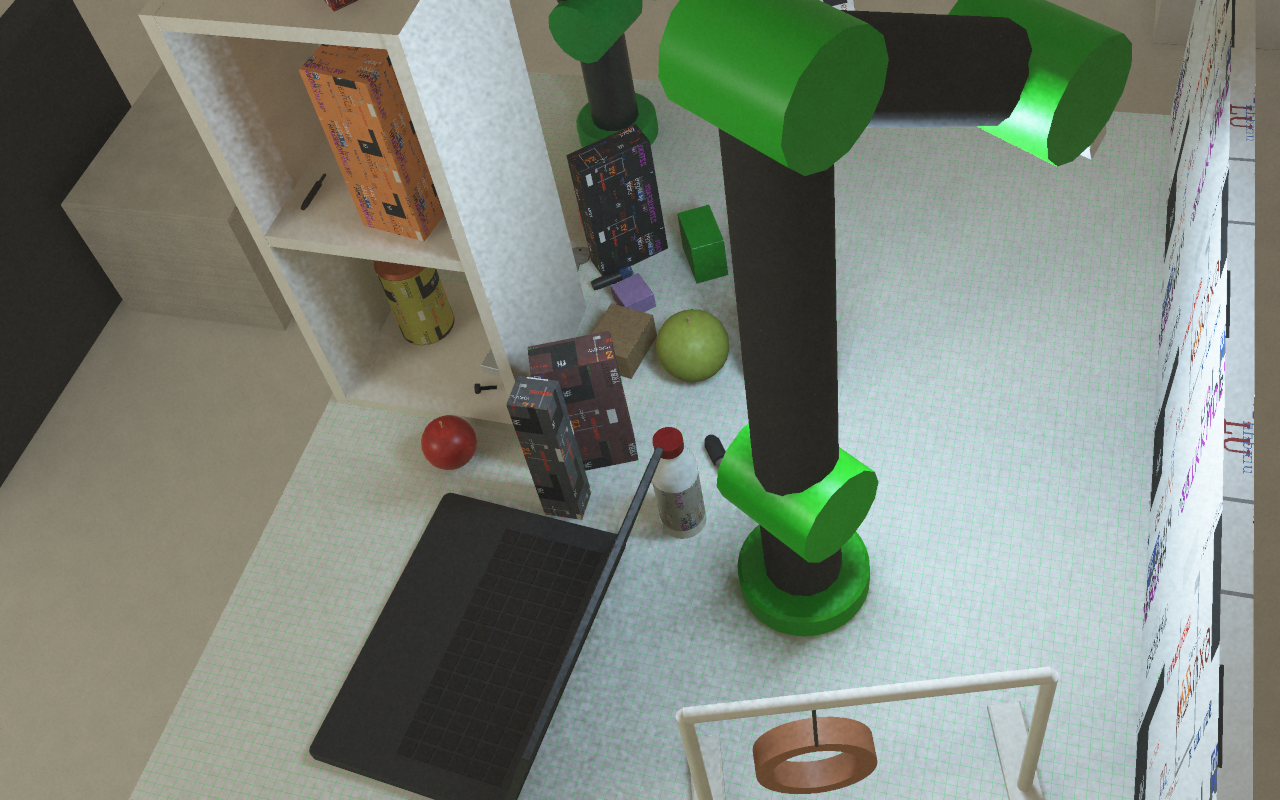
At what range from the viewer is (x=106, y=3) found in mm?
3827

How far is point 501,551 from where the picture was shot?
4.614 ft

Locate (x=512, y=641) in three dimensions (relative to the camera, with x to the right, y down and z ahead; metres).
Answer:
(-0.128, 0.242, 1.339)

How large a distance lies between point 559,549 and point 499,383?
242 millimetres

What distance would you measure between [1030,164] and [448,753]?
100.1cm

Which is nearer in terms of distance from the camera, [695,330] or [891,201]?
[695,330]

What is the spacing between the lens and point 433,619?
1.368m

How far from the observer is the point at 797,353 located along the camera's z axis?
3.326 ft

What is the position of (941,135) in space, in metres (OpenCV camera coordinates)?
(0.389, -0.341, 1.720)

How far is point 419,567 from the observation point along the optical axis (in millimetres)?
1409

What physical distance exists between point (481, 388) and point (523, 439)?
0.220m

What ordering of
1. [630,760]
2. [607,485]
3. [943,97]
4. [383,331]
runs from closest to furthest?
1. [943,97]
2. [630,760]
3. [607,485]
4. [383,331]

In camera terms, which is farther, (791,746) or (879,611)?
(879,611)

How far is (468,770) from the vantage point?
126.1 cm

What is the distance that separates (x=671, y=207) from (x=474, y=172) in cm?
49.2

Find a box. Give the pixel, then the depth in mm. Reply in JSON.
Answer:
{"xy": [628, 336], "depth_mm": 1531}

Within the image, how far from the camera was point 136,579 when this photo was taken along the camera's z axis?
8.446ft

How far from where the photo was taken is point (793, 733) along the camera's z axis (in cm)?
110.0
